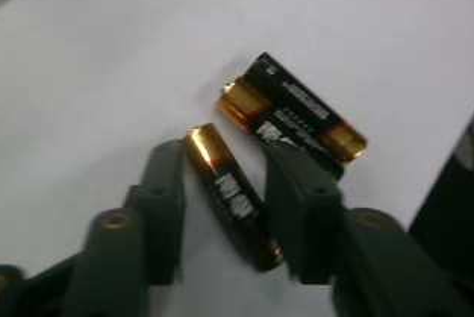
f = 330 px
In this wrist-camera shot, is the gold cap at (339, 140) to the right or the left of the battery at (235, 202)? Right
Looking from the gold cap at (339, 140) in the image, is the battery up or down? Down
